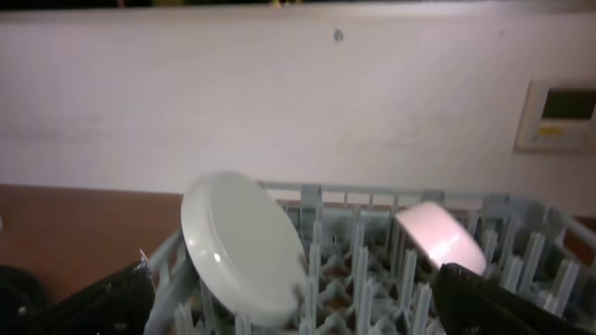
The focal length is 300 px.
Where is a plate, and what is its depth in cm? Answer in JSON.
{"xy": [244, 247], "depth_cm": 29.1}
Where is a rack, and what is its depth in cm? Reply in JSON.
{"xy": [320, 201], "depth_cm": 48.0}
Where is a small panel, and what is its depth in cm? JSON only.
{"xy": [559, 117], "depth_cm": 54.5}
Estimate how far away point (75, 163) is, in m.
0.69
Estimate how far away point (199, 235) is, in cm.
26.2
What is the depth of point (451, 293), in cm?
8.7
